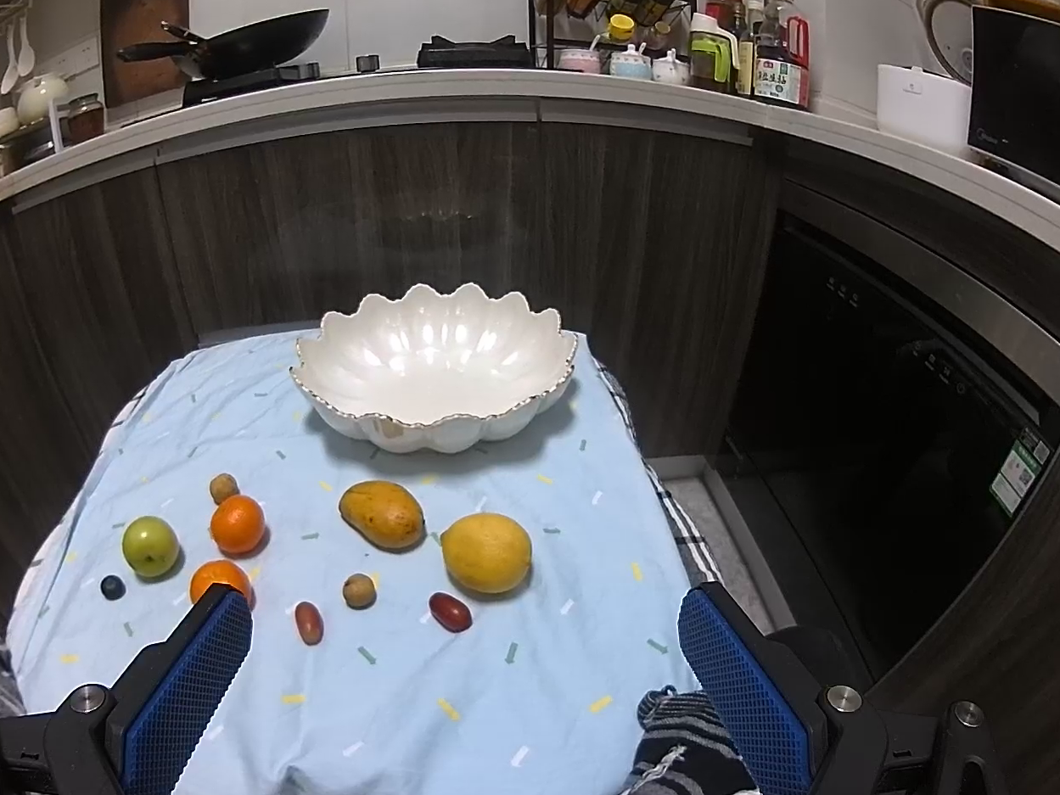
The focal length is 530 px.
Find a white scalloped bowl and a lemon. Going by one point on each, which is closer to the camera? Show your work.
White scalloped bowl: pixel (440, 372), depth ≈ 58.9 cm
Lemon: pixel (487, 548), depth ≈ 33.1 cm
Comparison: 33.1 < 58.9
Answer: lemon
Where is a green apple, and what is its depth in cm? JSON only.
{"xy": [148, 540], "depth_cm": 34.5}
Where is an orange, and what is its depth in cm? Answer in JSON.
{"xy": [237, 522], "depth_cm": 37.2}
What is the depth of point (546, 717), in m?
0.276
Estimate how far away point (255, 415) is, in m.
0.536
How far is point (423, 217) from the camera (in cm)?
73.6
